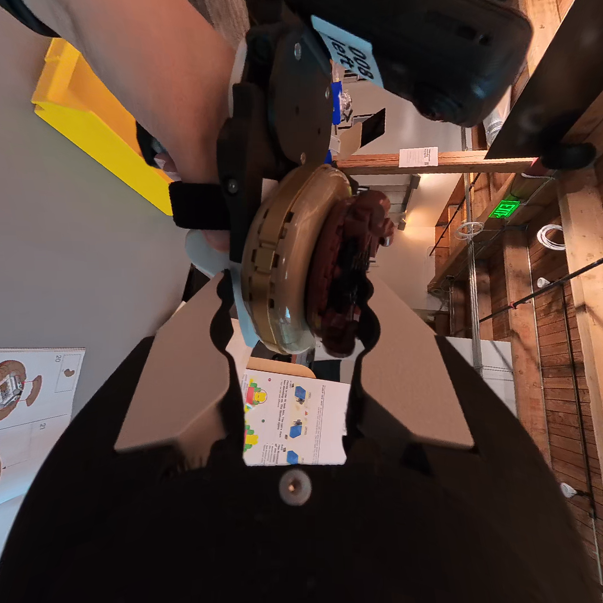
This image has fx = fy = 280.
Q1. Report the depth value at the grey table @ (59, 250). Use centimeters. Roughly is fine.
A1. 39 centimeters.

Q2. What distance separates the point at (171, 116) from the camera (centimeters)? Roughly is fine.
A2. 12 centimeters.

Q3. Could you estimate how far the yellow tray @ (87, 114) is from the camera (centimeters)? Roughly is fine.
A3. 33 centimeters.

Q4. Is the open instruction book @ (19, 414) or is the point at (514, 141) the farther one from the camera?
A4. The point at (514, 141).

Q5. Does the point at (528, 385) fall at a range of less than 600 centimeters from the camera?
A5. Yes.

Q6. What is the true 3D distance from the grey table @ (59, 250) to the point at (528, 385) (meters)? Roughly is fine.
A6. 4.70 meters.

